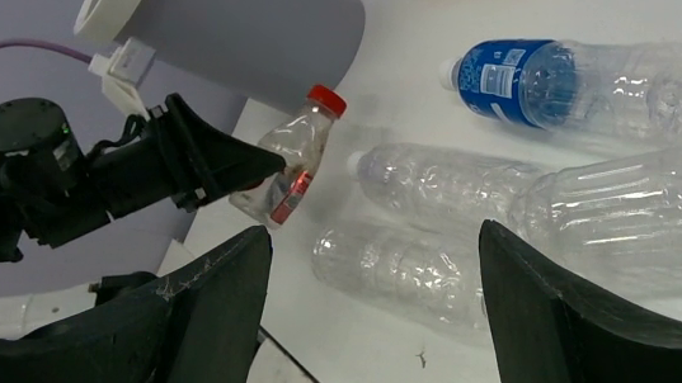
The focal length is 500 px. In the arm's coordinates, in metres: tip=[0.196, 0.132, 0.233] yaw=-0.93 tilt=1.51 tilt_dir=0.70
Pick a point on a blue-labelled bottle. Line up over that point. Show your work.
Blue-labelled bottle: at (639, 91)
Spot straight below the gripper: (653, 357)
Gap right in the image ≈ 0.045 m, ignoring height (the point only appears left of the landing spot because of the viewpoint)
Gap up in the image ≈ 0.161 m
Image right, in the arm's axes = (cos(yaw), sin(yaw)) = (cos(-0.93), sin(-0.93)) = (0.598, -0.802)
Image up, in the arm's axes = (-sin(yaw), cos(yaw)) = (0.802, 0.598)
Move = gap right × image right + gap up × image up = 0.045 × (0.598, -0.802) + 0.161 × (0.802, 0.598) = (0.156, 0.060) m
Target = tip + move = (0.196, 0.132) + (0.156, 0.060) = (0.352, 0.192) m
Length of the move = √(0.156² + 0.060²) = 0.167 m
Already lined up (within 0.02 m)? 0.167 ≥ 0.02, so no
